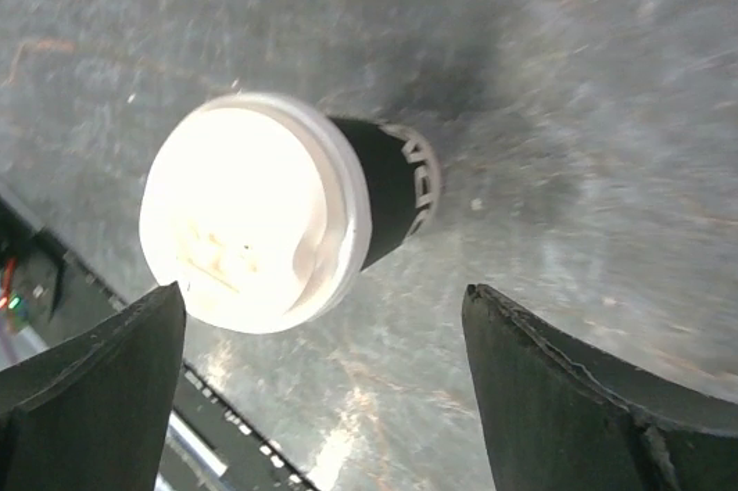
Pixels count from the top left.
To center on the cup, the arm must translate left.
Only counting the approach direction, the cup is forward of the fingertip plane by 5.4 cm.
